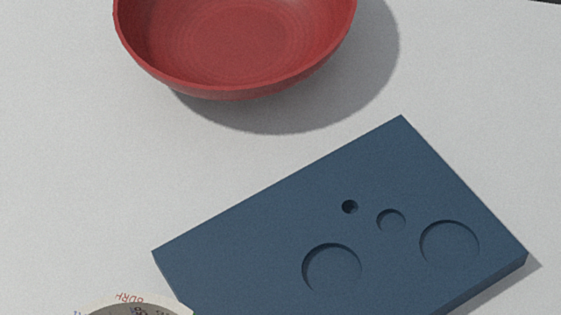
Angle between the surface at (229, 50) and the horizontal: 0 degrees
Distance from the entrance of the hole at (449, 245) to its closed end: 0.3cm
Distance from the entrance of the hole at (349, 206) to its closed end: 0.8cm
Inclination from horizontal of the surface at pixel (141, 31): 51 degrees
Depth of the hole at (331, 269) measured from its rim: 0.5cm
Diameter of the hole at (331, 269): 3.2cm
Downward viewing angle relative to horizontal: 55 degrees
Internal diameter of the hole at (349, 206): 0.9cm
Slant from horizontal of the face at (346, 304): 0 degrees
